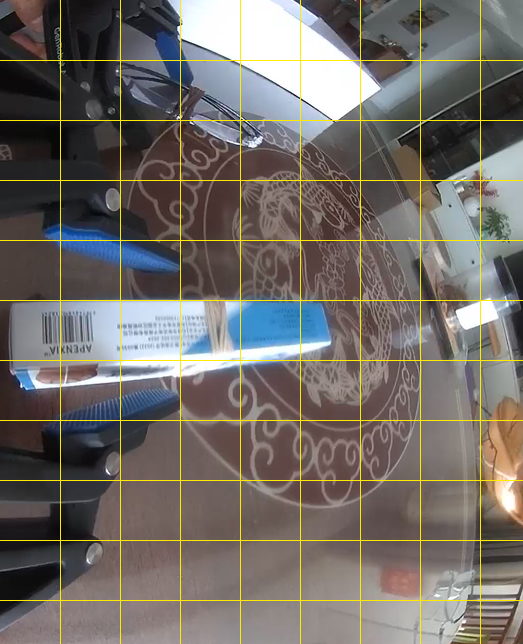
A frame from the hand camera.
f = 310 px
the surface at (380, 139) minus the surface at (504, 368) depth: -1.391 metres
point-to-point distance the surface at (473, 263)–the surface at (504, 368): 0.954 metres
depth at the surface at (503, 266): 0.343 metres
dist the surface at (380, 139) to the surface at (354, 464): 0.685 metres
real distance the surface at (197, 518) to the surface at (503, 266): 0.467 metres
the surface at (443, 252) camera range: 2.388 metres
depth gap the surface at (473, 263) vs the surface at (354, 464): 2.076 metres
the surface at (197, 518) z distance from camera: 0.134 metres
